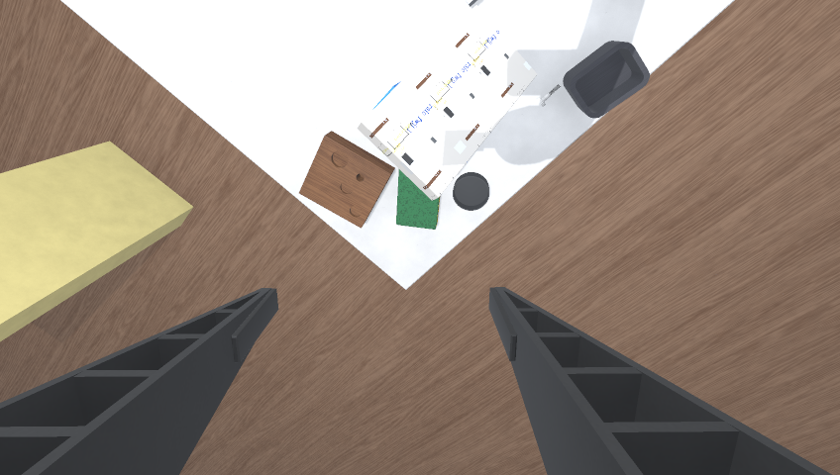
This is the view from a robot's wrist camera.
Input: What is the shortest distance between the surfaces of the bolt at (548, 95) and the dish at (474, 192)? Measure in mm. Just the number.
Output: 129
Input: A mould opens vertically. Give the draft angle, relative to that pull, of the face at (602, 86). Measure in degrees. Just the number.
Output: 90
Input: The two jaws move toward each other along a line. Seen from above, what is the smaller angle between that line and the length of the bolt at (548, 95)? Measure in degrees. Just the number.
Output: 46
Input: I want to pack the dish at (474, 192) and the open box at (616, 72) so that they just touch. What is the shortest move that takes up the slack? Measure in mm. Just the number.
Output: 160
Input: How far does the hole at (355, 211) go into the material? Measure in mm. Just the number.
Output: 6
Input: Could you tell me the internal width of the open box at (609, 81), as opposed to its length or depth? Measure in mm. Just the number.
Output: 49
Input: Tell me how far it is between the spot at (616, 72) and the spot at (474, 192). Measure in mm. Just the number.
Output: 247
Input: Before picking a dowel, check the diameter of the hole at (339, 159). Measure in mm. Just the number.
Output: 26
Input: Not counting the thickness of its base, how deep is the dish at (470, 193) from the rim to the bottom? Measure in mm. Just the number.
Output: 16
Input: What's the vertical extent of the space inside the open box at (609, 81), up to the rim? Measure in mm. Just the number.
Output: 49
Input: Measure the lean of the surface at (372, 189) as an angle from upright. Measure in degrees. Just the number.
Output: 90
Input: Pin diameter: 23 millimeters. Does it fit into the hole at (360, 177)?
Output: no
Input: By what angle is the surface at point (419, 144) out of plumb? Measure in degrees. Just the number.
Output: 44
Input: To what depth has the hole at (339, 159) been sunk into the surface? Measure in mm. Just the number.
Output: 7
